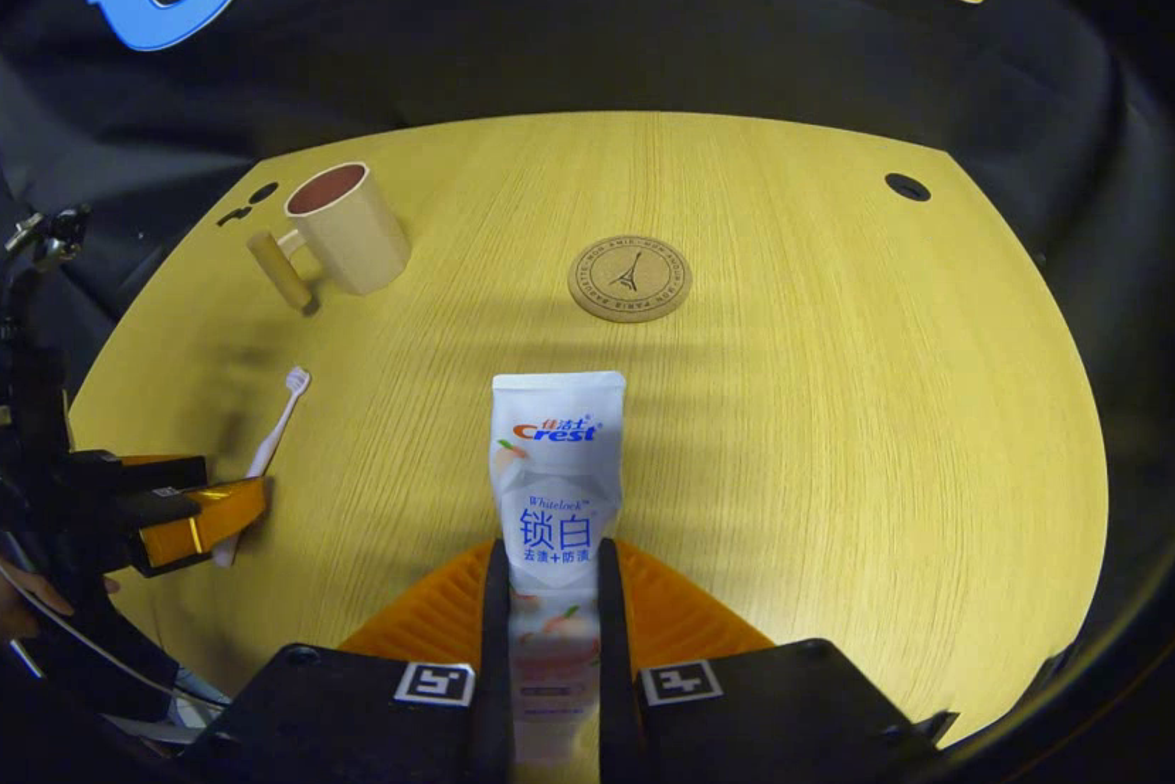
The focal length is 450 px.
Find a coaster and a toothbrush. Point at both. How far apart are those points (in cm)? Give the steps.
Coaster: pixel (632, 277), depth ≈ 33.9 cm
Toothbrush: pixel (298, 376), depth ≈ 31.2 cm
Gap across the image ≈ 27.1 cm
Depth gap = 33.9 - 31.2 = 2.7 cm
Straight-line distance = √(gap across the image² + depth gap²) = √(27.1² + 2.7²) = 27.2 cm
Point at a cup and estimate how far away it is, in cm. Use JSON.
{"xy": [336, 209], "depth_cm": 29.1}
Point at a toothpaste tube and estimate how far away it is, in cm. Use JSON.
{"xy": [556, 411], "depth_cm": 13.4}
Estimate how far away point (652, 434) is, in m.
0.262
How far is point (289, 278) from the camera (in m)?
0.308
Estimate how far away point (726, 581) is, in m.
0.200
